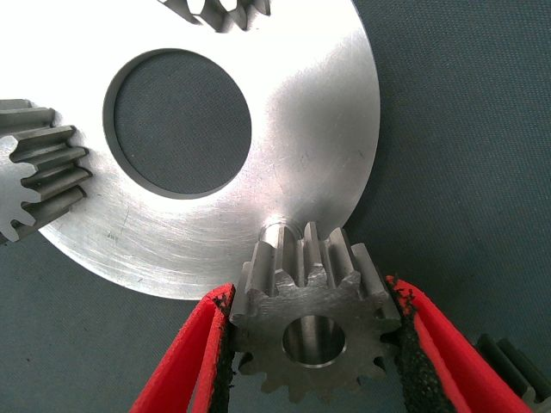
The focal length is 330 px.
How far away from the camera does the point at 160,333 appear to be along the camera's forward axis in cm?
14.8

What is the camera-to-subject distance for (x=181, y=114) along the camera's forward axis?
0.381ft

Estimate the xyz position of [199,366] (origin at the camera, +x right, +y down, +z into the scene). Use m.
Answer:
(-0.018, 0.037, 0.074)

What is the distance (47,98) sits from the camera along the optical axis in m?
0.107

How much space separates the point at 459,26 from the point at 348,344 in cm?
10.8

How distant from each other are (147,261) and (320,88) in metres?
0.091

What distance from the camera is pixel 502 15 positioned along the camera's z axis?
0.110 metres

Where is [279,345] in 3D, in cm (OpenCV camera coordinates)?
(0.0, 3.4, 7.9)

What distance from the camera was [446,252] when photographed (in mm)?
138

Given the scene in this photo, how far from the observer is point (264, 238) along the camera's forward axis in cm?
11.7

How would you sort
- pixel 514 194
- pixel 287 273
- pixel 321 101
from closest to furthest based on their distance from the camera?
1. pixel 287 273
2. pixel 321 101
3. pixel 514 194

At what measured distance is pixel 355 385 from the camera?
82 millimetres

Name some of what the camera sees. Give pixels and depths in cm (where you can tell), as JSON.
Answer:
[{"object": "smaller gear", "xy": [312, 327], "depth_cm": 8.4}, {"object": "short peg", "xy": [278, 230]}]

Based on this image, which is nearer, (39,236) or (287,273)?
(287,273)

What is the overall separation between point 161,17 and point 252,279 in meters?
0.083

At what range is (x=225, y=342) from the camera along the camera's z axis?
0.245ft

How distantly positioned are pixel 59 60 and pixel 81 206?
4.9 centimetres

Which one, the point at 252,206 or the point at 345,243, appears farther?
the point at 252,206
